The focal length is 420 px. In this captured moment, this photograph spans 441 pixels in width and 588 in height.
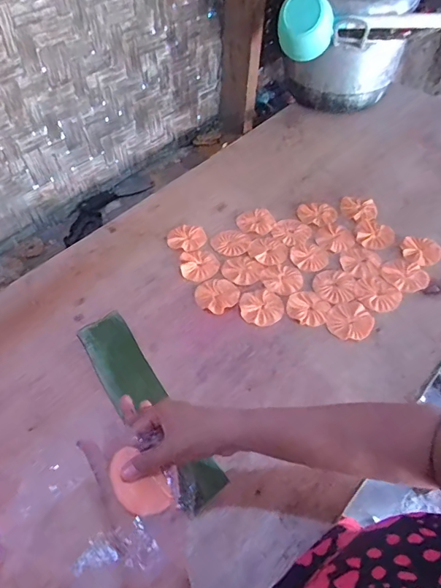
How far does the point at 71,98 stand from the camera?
863mm

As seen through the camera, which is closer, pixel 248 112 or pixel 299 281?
pixel 299 281

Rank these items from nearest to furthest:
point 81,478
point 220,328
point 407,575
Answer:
point 407,575, point 81,478, point 220,328

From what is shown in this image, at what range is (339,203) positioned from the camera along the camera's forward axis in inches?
35.73

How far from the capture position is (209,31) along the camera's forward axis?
41.08 inches

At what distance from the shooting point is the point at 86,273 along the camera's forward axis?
79.3cm

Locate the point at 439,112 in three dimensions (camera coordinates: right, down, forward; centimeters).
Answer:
(54.5, -45.0, 105.3)

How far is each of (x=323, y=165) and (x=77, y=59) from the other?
55.8 cm

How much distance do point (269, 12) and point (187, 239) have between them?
72.2 cm

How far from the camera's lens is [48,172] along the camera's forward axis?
0.92 meters

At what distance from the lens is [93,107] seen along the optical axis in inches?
35.98

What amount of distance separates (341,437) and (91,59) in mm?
838

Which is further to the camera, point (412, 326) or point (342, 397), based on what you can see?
point (412, 326)

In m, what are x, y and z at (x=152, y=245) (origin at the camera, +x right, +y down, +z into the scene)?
(-0.134, -0.095, 0.833)

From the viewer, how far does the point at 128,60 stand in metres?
0.91

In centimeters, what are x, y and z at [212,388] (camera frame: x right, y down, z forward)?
(-1.2, 14.5, 64.7)

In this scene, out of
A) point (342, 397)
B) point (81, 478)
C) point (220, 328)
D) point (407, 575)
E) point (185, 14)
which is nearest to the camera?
point (407, 575)

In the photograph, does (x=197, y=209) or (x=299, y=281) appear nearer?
(x=299, y=281)

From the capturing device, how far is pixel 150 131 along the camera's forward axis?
42.26 inches

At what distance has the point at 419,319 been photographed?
719 mm

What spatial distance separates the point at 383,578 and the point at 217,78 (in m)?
1.16

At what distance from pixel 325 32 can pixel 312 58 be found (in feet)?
0.18

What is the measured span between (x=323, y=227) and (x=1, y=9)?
673 millimetres
